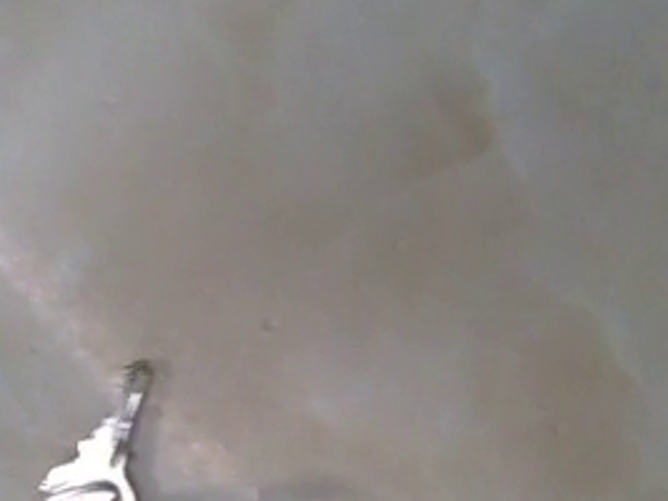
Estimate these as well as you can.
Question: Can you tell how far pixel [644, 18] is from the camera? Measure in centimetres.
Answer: About 12.3 centimetres

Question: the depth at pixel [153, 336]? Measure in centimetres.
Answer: About 14.0 centimetres

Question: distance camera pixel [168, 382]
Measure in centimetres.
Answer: About 14.1 centimetres

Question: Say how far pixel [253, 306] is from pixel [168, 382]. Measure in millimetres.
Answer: About 17 millimetres

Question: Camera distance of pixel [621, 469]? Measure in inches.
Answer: About 5.2 inches

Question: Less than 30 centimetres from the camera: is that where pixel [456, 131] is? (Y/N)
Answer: Y

